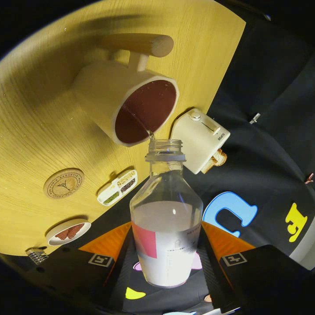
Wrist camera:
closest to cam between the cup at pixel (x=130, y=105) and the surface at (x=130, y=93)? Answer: The surface at (x=130, y=93).
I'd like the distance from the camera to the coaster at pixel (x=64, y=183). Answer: 0.226 m.
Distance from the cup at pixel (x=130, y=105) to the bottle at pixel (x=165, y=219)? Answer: 0.134 m.
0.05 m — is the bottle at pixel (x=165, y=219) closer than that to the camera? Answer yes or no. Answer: No.
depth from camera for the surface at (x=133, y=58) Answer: 0.077 m.
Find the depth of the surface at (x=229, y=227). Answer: 0.586 m.
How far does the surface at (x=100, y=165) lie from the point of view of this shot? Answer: 0.293 m.
